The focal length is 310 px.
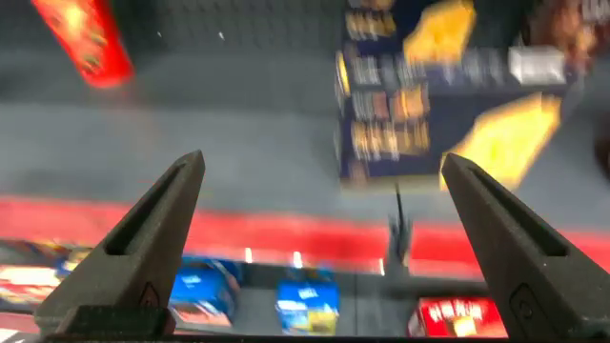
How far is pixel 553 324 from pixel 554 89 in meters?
0.21

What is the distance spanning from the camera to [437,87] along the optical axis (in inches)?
8.39

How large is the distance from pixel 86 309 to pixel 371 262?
240mm

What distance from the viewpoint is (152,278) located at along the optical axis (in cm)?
7.8

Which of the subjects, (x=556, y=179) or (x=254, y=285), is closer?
(x=556, y=179)

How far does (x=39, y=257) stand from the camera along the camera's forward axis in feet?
1.95

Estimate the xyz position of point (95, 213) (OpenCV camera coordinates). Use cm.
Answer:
(-18.7, 4.0, 28.1)

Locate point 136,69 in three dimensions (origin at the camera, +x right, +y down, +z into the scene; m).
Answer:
(-0.237, -0.144, 0.446)

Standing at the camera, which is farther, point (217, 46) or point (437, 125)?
point (217, 46)

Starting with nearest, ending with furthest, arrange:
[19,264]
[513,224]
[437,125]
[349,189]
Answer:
[513,224], [437,125], [349,189], [19,264]

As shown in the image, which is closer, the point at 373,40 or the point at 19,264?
the point at 373,40

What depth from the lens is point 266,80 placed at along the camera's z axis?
41.0 centimetres

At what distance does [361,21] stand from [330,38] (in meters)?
0.06

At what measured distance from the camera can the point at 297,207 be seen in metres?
0.27

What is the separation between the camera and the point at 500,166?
262 millimetres

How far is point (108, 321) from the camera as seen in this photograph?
0.195 ft

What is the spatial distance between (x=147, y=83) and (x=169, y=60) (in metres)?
0.06

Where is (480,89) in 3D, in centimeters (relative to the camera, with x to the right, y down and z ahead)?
(12.3, -5.6, 21.4)

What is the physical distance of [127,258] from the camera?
0.07 meters

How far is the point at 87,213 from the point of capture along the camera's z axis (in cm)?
28.2

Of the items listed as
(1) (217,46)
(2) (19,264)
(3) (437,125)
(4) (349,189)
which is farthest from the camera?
(2) (19,264)

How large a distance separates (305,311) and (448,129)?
1.215ft

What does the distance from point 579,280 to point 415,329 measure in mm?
530
